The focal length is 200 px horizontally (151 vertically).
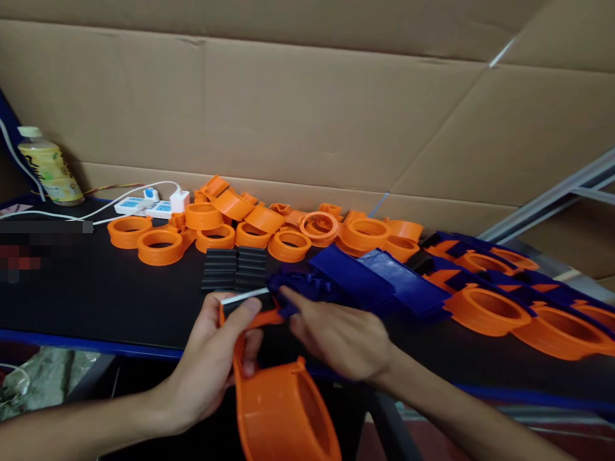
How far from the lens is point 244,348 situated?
20.2cm

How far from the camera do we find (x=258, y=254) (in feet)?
1.24

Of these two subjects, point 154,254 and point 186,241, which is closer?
point 154,254

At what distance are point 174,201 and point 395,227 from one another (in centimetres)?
49.0

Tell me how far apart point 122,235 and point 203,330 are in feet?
0.93

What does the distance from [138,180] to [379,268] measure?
56.5cm

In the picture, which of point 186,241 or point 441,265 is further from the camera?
point 441,265

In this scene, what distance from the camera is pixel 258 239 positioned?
399mm

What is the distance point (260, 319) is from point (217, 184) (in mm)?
358

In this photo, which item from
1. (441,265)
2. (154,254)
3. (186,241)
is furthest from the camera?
(441,265)

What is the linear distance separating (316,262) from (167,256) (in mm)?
257

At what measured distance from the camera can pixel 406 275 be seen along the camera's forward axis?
402 millimetres

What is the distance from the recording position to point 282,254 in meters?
0.41

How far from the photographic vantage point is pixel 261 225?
0.40 m

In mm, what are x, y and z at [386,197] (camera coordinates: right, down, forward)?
(172, -103, 565)

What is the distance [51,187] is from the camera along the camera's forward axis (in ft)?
0.92

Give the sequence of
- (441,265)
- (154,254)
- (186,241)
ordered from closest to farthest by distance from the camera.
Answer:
1. (154,254)
2. (186,241)
3. (441,265)

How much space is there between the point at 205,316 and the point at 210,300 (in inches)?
1.13

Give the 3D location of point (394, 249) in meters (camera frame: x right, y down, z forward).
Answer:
(0.174, 0.053, 0.529)

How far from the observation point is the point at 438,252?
627 millimetres

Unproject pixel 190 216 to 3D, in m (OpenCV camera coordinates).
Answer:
(-0.219, -0.034, 0.347)

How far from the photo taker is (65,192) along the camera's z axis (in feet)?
1.00
